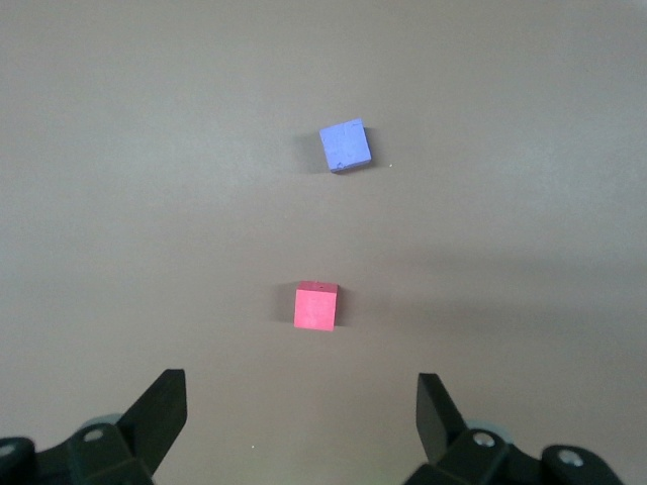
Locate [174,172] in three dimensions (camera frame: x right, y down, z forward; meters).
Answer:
(-0.243, -0.119, 0.624)

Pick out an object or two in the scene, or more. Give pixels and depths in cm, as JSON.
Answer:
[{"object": "red cube", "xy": [315, 306], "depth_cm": 58.3}, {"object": "purple cube", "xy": [345, 146], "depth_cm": 55.1}]

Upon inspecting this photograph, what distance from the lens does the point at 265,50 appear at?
23.42 inches

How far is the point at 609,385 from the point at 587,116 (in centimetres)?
43.4

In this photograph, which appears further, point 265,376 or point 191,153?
point 265,376

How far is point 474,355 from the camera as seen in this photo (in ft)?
2.104

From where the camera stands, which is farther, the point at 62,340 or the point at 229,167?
the point at 62,340

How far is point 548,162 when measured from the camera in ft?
1.965

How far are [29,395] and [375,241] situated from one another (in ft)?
2.166

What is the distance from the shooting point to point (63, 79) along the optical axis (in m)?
0.612

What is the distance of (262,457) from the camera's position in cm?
68.1

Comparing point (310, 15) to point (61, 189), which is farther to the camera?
point (61, 189)

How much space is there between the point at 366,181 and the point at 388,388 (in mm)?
345

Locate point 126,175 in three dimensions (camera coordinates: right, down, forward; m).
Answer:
(-0.322, -0.115, 0.628)

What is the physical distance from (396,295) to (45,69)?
661 mm

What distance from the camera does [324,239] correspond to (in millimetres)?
628

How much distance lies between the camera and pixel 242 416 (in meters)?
0.673

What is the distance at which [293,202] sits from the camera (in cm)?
62.3
